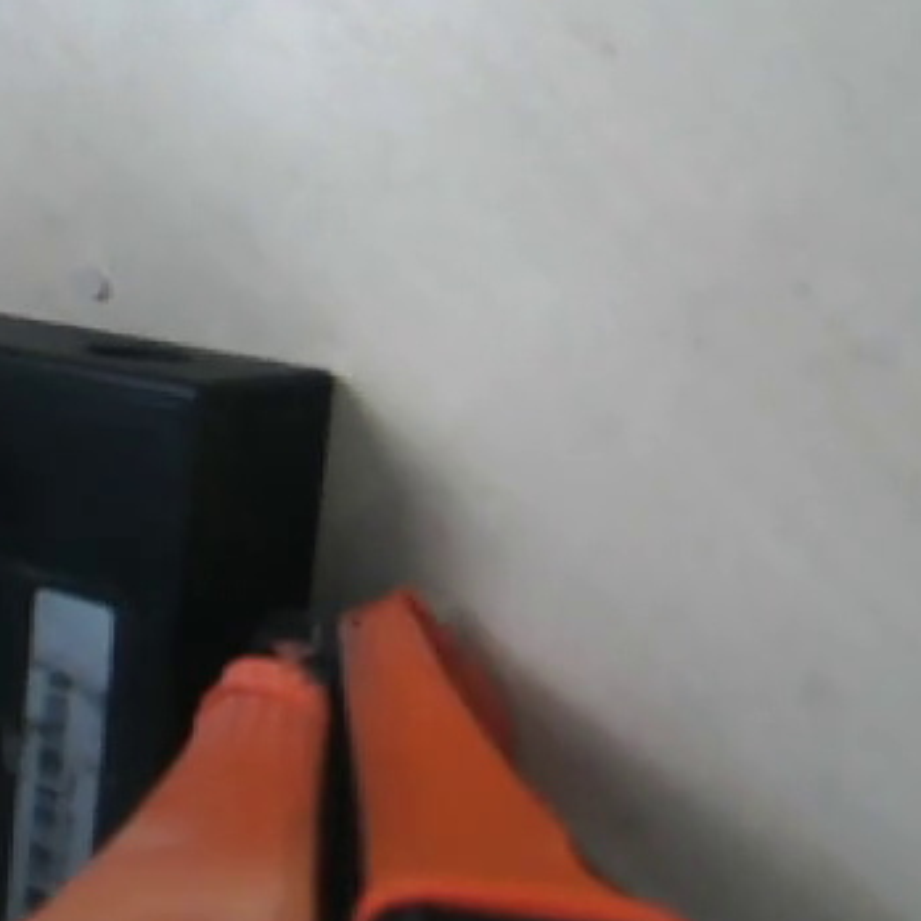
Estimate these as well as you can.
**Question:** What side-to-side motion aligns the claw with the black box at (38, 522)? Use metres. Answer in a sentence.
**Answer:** To be in line with the black box, the fingertips should slide 0.025 m left.

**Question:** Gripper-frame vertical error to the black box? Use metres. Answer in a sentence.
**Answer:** In the tool frame, the up-or-down offset from the tool line to the black box is 0.021 m up.

